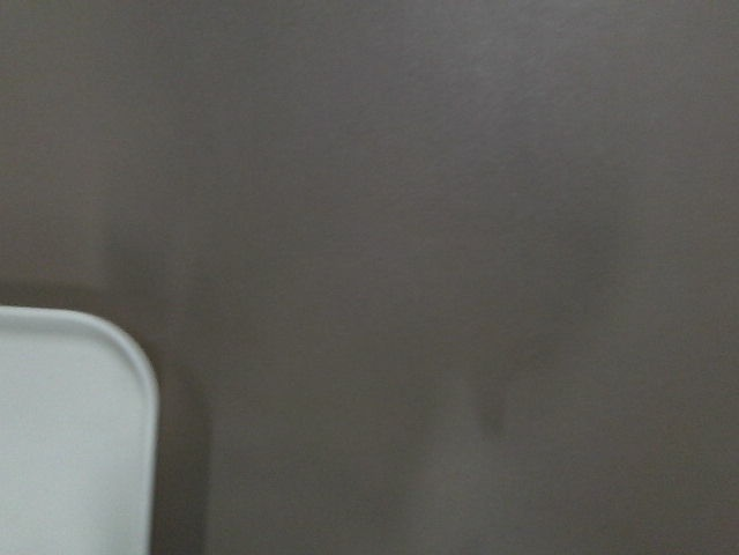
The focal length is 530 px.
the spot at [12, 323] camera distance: 19.3 centimetres
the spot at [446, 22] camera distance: 19.3 centimetres
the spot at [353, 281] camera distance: 19.8 centimetres
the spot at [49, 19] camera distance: 19.7 centimetres
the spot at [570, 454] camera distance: 19.9 centimetres
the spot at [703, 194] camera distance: 19.3 centimetres
